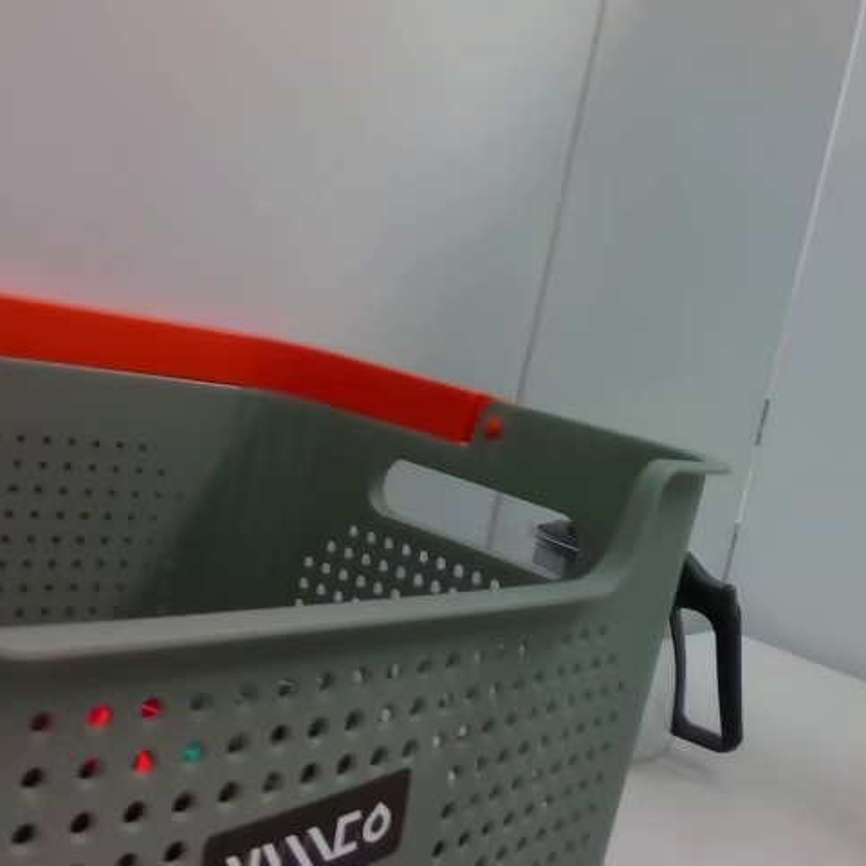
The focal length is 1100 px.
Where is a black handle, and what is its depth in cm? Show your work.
Location: (702, 594)
Opposite edges: (704, 568), (707, 747)
Size in pixels = √((707 - 704)² + (747 - 568)²) = 179 px
Physical size ≈ 10.0 cm
Depth = focal length × physical size / size in pixels = 1100 × 10.0 / 179 = 61.5 cm
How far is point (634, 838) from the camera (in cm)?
52.7
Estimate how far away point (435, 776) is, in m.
0.274
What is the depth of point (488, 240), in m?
0.620
